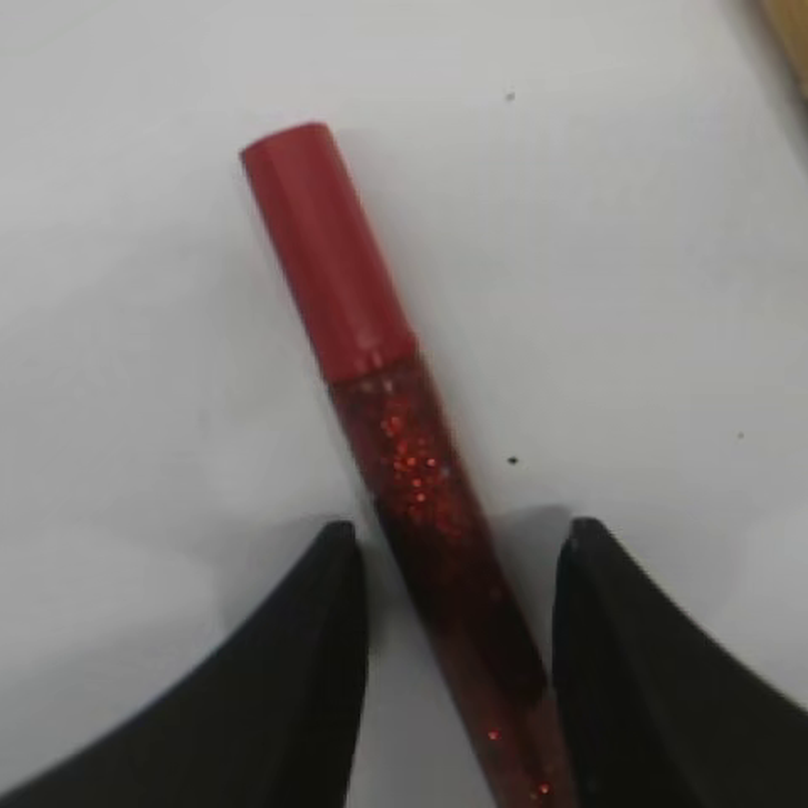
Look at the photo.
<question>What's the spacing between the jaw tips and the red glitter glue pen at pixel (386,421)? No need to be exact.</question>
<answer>Around 1 inch, I'd say.</answer>
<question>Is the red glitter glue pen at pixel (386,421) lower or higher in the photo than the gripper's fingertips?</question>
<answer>In the photo, the red glitter glue pen at pixel (386,421) appears higher than the gripper's fingertips.</answer>
